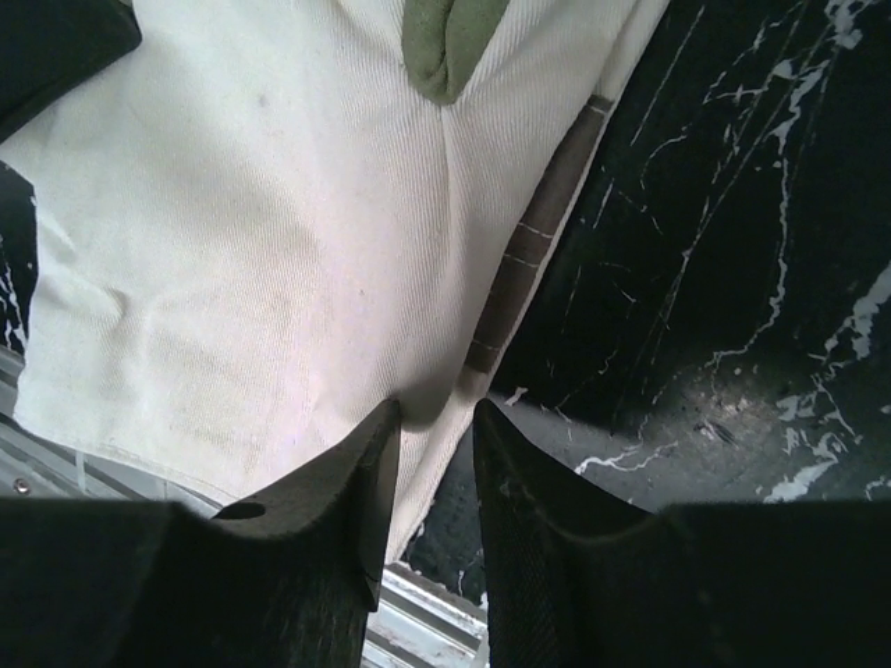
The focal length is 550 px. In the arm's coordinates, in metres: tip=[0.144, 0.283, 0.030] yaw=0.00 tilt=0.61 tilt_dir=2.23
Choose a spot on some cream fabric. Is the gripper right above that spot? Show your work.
Cream fabric: pixel (273, 230)
Where the gripper would land: (437, 411)
Gap right in the picture ≈ -0.046 m
Gap up in the picture ≈ 0.046 m
Picture right, in the arm's axes = (cos(yaw), sin(yaw)) = (cos(0.00), sin(0.00)) = (1.000, 0.000)
Picture up, in the arm's axes = (-sin(yaw), cos(yaw)) = (0.000, 1.000)
Move = gap right * picture right + gap up * picture up = -0.046 * (1.000, 0.000) + 0.046 * (0.000, 1.000) = (-0.046, 0.046) m
New position = tip + move = (0.144, 0.283) + (-0.046, 0.046) = (0.098, 0.329) m
Distance to move = sqrt((-0.046)^2 + 0.046^2) = 0.065 m
Lined up (within 0.02 m)? 0.065 >= 0.02, so no
